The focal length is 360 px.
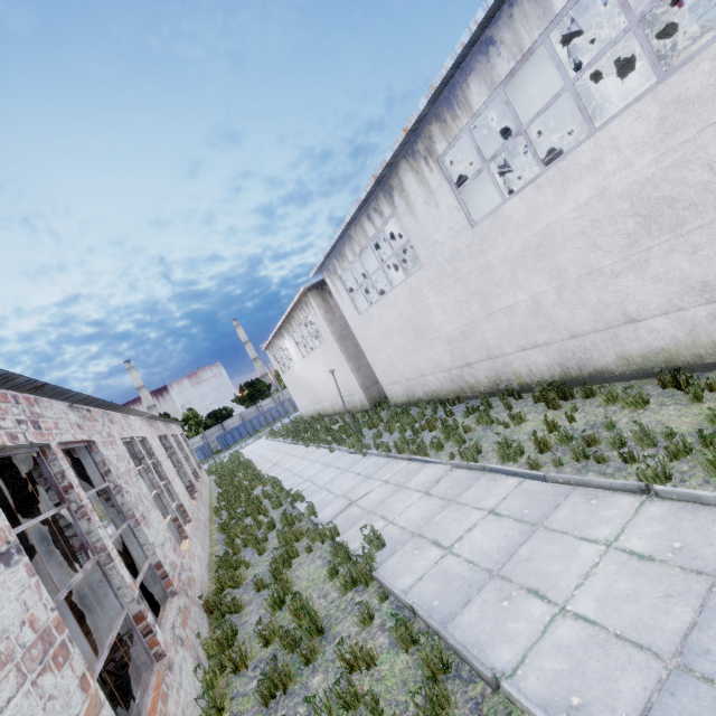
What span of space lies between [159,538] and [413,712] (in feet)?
18.7

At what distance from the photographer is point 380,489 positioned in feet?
30.6

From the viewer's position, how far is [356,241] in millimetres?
14352

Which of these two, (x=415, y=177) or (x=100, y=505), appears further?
(x=100, y=505)

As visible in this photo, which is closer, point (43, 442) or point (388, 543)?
point (43, 442)

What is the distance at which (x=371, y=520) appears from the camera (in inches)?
312

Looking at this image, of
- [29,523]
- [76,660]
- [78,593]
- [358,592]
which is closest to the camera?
[76,660]

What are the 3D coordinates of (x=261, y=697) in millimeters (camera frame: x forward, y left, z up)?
(4496, 1215, -4264)

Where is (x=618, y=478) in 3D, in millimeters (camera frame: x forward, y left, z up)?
(5266, -3826, -1769)

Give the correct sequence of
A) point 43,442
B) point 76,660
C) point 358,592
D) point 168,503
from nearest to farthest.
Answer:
1. point 76,660
2. point 43,442
3. point 358,592
4. point 168,503

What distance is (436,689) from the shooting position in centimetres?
367

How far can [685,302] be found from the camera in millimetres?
6578

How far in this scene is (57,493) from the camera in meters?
4.52

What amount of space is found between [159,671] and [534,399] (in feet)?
29.9

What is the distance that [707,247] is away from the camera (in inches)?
236

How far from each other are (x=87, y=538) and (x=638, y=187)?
10.2 meters

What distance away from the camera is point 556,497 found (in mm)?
5555

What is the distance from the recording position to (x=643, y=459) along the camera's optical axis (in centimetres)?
486

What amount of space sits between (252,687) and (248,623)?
1643 millimetres

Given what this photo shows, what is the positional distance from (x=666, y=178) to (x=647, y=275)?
1710 millimetres

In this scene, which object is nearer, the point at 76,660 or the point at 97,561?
the point at 76,660

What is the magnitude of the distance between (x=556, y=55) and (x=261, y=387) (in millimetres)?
59869

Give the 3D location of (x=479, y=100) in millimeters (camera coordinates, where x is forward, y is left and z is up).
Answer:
(7984, -2707, 5751)
